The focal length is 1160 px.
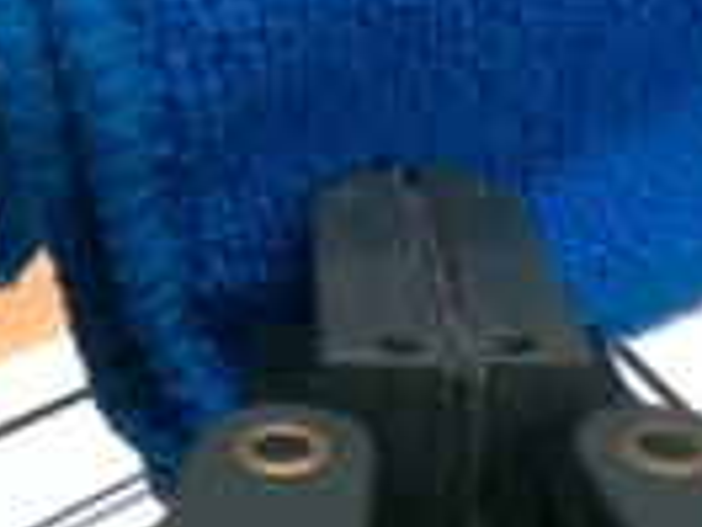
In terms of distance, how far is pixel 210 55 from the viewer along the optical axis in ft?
0.351

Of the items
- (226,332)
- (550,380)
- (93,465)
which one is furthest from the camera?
(93,465)

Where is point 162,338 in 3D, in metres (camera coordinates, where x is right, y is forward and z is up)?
(-0.016, 0.100, -0.006)

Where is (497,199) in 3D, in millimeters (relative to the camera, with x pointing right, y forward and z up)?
(12, 100, 6)

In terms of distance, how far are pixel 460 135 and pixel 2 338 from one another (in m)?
0.351

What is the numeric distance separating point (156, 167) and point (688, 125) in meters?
0.059

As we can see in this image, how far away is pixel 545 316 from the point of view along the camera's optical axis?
84 mm

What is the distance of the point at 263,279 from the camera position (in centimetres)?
10.3

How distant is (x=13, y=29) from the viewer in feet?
0.306

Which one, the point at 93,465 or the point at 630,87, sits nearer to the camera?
the point at 630,87

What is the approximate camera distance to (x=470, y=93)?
10.7 cm

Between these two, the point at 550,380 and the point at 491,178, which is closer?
the point at 550,380

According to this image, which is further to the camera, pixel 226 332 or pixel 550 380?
pixel 226 332

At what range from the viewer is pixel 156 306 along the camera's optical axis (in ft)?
0.325

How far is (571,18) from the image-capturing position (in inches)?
4.49

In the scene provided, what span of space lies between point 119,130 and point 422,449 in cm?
4.7

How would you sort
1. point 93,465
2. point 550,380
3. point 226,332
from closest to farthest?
1. point 550,380
2. point 226,332
3. point 93,465

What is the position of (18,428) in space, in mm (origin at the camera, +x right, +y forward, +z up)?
(-111, 381, -54)

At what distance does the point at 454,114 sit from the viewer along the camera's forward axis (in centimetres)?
10.8

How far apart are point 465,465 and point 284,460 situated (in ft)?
0.049

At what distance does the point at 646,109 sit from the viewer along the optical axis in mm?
120

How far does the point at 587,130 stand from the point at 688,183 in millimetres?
14
